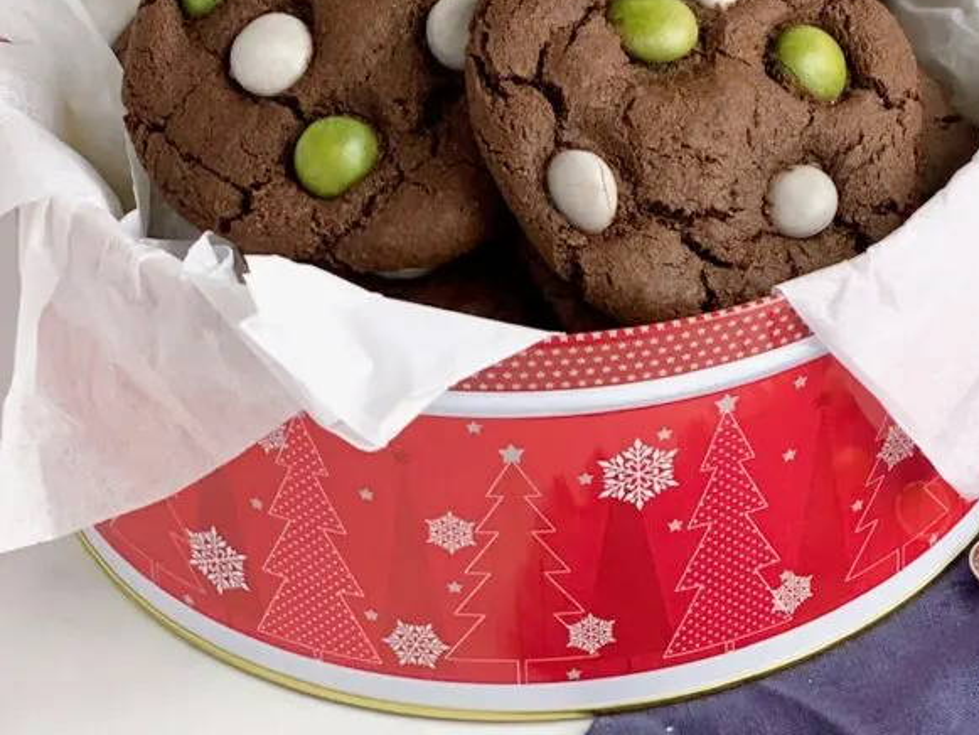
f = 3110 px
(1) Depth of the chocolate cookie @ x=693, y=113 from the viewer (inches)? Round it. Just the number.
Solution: 22
